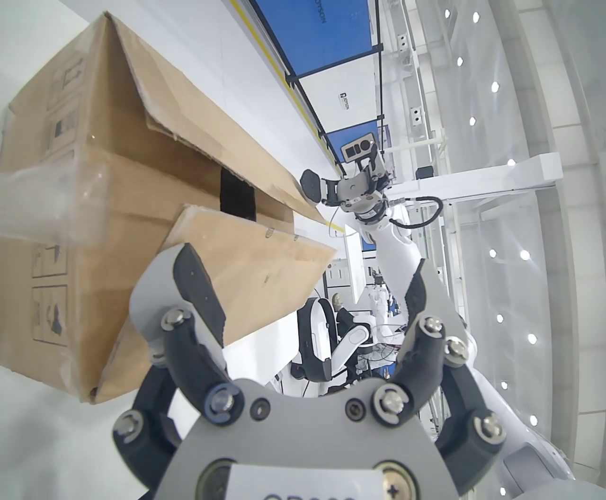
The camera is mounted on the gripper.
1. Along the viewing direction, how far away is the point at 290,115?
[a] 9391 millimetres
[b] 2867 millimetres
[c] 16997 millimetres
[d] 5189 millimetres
[b]
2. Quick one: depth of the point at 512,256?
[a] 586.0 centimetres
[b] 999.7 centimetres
[a]
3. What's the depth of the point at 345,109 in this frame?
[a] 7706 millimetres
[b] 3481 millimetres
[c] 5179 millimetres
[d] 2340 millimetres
[b]
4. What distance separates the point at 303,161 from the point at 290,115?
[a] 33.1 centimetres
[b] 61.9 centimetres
[b]
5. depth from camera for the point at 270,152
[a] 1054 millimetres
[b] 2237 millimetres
[b]
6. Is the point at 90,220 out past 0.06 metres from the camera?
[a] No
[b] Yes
[b]
